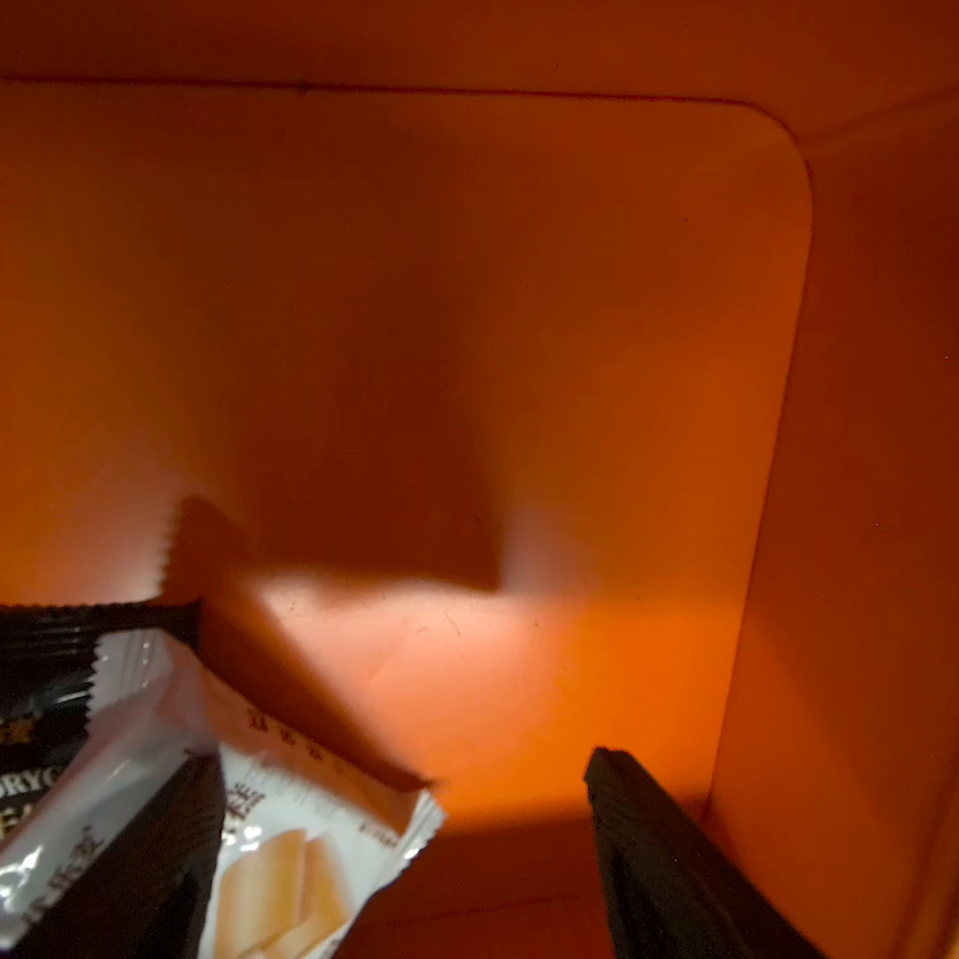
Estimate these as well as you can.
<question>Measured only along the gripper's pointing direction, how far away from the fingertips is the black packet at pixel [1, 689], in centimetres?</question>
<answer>Roughly 1.3 cm.</answer>
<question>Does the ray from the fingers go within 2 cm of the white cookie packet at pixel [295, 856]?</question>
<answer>Nope</answer>
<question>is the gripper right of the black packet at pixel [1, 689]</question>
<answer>Yep</answer>
